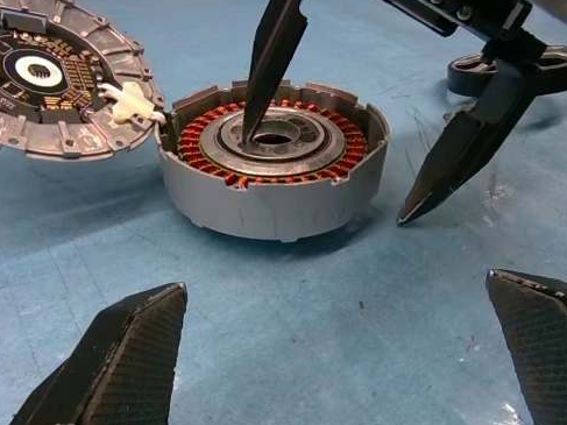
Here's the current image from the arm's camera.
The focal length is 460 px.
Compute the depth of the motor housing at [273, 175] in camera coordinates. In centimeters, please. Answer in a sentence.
Looking through the camera, the motor housing at [273, 175] is about 17.0 cm away.
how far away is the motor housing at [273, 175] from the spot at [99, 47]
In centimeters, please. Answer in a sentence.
The distance separating the spot at [99, 47] and the motor housing at [273, 175] is roughly 9.6 cm.
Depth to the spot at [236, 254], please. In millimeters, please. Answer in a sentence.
The depth of the spot at [236, 254] is 177 mm.
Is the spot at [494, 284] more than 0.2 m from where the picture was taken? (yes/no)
no
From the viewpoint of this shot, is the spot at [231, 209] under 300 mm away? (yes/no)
yes
